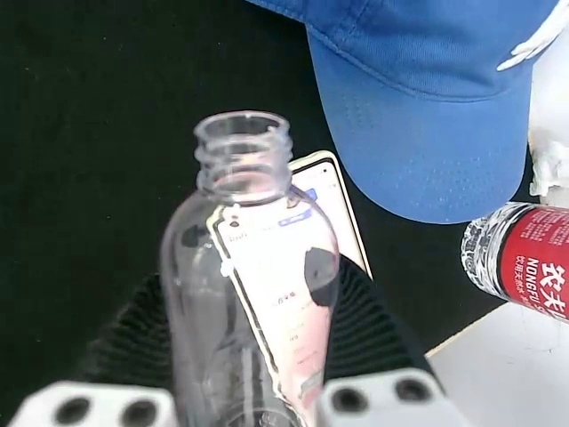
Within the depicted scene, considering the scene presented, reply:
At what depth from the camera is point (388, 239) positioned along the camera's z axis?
0.234 m

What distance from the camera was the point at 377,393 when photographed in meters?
0.079

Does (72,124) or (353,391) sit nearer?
(353,391)

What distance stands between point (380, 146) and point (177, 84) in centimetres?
10.5

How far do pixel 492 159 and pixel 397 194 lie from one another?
5.1cm

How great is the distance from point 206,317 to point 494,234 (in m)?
0.197

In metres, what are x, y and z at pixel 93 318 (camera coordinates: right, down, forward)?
(-0.087, 0.051, 0.191)

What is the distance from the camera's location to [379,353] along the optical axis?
0.297ft

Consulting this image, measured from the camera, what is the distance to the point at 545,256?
0.210 metres

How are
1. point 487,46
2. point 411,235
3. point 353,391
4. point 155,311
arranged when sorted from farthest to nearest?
point 411,235 > point 487,46 > point 155,311 > point 353,391

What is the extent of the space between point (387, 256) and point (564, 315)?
92 millimetres

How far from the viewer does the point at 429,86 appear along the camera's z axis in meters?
0.182

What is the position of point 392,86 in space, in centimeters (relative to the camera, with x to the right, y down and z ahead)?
(5.3, -5.8, 19.1)

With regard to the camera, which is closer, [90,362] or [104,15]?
[90,362]

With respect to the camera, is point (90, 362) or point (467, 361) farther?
point (467, 361)

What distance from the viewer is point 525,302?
0.743ft

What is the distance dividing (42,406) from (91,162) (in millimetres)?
128

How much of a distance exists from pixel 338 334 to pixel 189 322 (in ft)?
0.122

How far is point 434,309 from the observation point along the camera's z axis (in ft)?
0.825

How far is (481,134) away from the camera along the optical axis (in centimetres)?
20.5

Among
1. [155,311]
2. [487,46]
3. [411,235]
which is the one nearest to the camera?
[155,311]

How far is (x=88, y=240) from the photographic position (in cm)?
18.5

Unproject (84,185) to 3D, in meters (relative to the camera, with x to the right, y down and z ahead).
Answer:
(-0.087, -0.011, 0.182)
